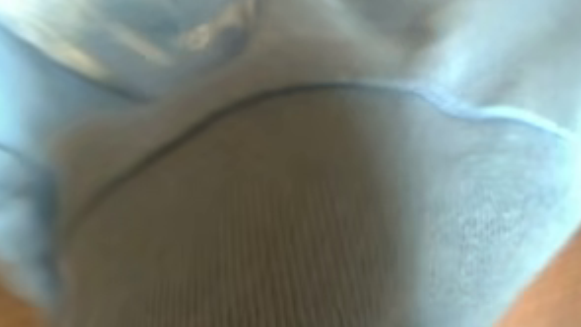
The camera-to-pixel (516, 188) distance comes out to 28 centimeters.
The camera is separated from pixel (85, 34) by 26 centimeters.
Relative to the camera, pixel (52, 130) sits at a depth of 27 centimeters.
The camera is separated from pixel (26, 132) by 27 centimeters.
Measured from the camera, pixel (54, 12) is 26 centimeters away.
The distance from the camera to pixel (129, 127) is 25 centimeters.
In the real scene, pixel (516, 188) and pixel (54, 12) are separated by 21 centimeters, point to point.
